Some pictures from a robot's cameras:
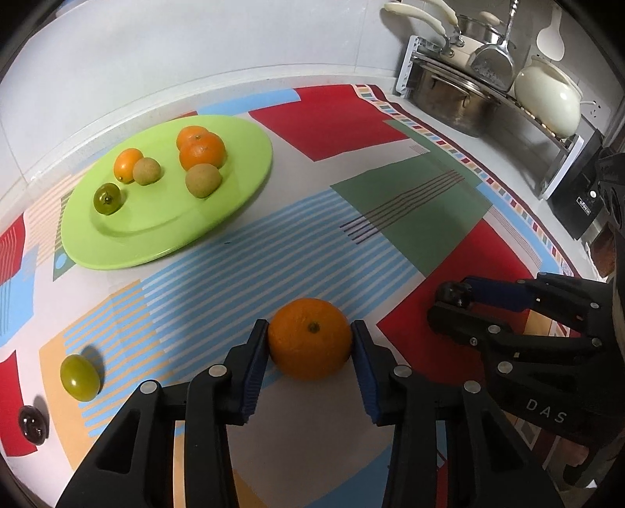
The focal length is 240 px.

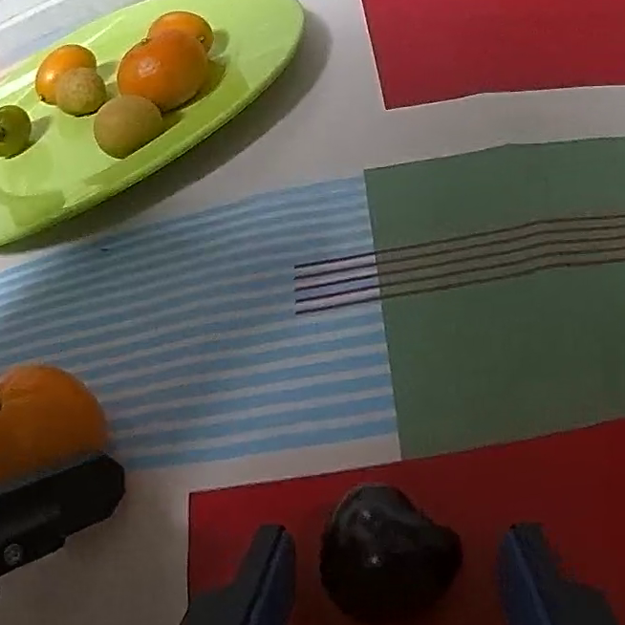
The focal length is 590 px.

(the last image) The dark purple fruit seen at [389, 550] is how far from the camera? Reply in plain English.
Around 0.11 meters.
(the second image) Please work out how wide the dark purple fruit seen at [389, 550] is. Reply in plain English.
Approximately 0.03 meters.
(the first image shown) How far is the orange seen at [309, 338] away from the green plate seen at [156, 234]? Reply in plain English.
The distance is about 0.12 meters.
